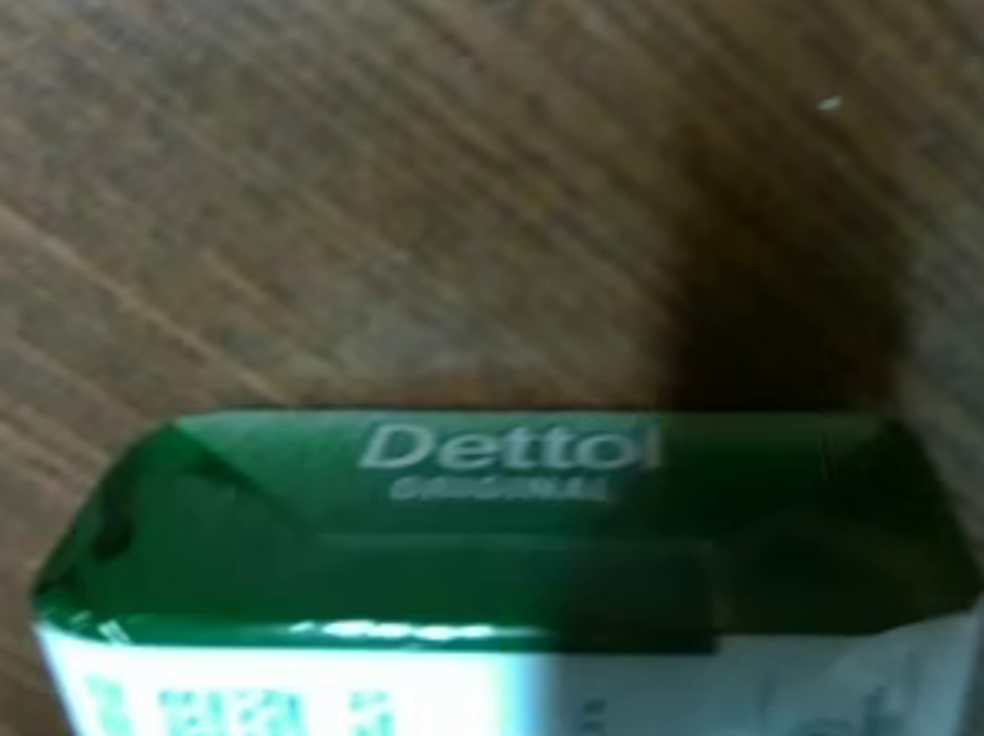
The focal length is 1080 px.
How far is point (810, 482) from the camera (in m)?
0.07
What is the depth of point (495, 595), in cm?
6.2
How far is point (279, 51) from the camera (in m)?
0.07
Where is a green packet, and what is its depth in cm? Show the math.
Pixel: (515, 668)
Opposite edges: (74, 724), (955, 724)
Size in pixels = 955 - 74 = 881 px
Physical size: about 5.3 cm
Depth = focal length * physical size / size in pixels = 1080 * 5.3 / 881 = 6.5 cm
